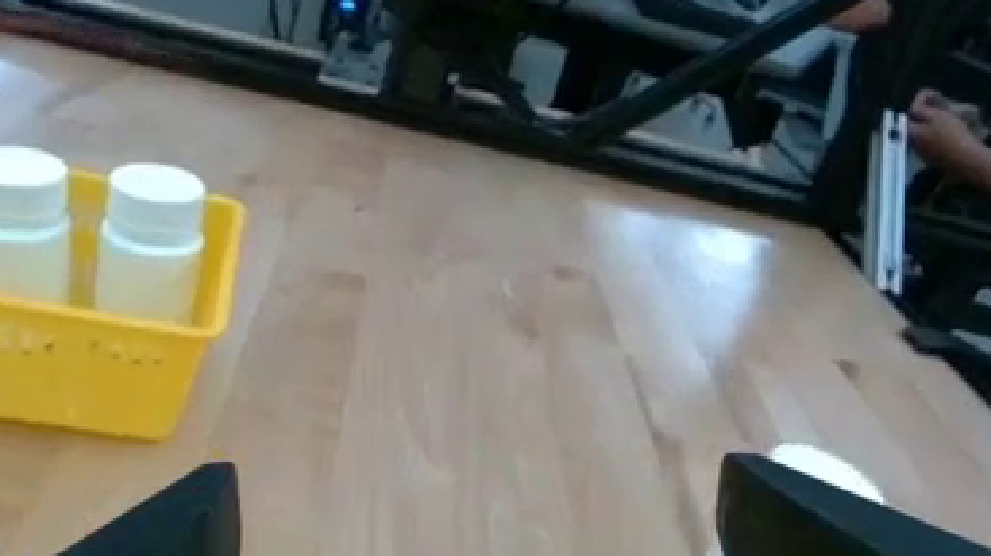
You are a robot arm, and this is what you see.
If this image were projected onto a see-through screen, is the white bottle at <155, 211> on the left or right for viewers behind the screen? right
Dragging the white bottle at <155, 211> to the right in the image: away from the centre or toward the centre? toward the centre
